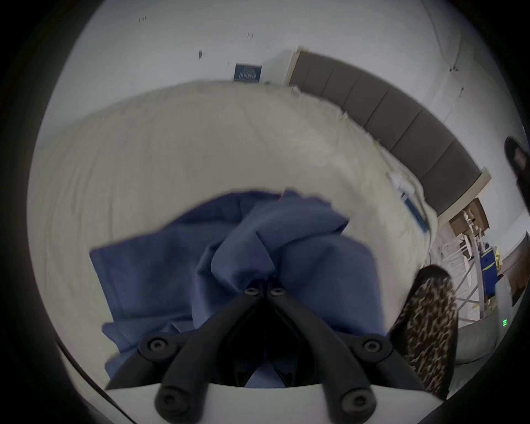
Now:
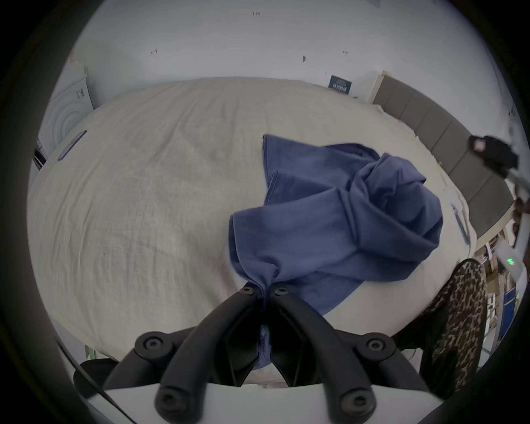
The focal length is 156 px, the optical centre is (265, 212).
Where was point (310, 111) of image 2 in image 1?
[175, 139]
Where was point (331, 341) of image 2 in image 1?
on the gripper
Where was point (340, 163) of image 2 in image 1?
[187, 257]
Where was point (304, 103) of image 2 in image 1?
[175, 125]
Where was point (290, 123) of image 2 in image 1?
[135, 186]
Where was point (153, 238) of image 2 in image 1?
out of view
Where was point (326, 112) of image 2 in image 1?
[204, 127]
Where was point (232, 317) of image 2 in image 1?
on the gripper
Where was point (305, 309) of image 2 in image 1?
on the gripper
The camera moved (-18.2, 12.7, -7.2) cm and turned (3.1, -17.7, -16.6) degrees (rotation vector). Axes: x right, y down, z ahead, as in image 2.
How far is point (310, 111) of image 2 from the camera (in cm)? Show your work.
Match in image 1: (175, 139)
Lens distortion: too large to triangulate
Depth ≈ 39.1 cm
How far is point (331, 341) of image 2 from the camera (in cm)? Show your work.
Match in image 1: it moves with the camera, so can't triangulate
Depth ≈ 4.5 cm
